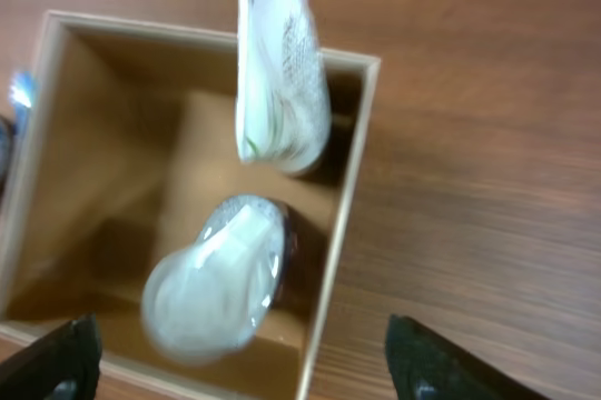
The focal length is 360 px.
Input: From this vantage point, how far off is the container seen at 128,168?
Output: 31.3cm.
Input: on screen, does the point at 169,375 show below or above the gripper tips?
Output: Below.
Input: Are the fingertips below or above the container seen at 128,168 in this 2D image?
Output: Below.
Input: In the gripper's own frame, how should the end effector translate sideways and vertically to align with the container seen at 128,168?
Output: Left by 10.9cm, down by 3.5cm.
